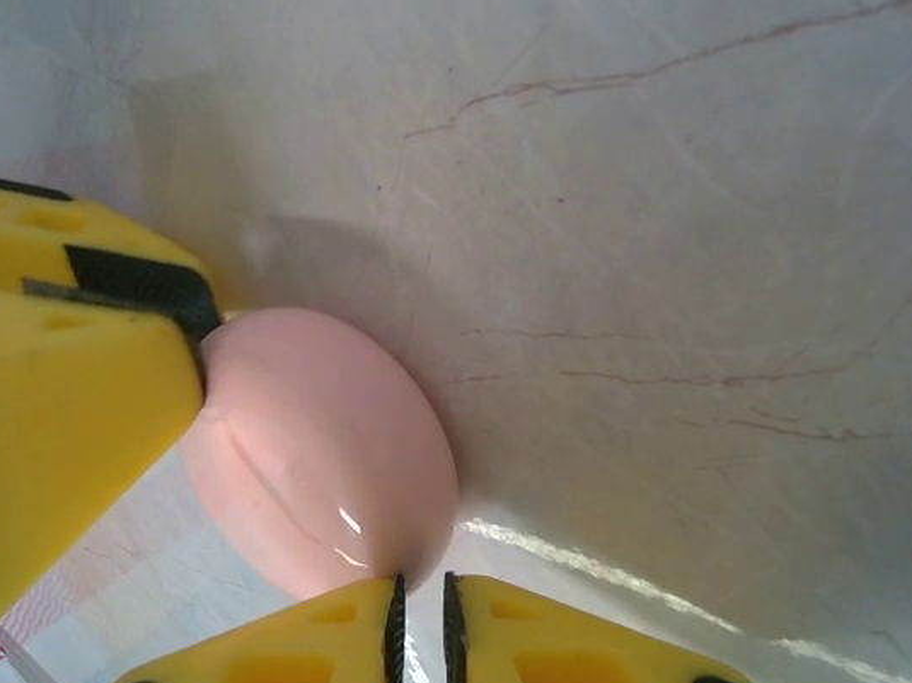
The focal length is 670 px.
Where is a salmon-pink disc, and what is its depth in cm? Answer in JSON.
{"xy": [326, 447], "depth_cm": 9.0}
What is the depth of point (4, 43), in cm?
12.9
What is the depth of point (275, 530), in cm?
10.0
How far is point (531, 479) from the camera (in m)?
0.091
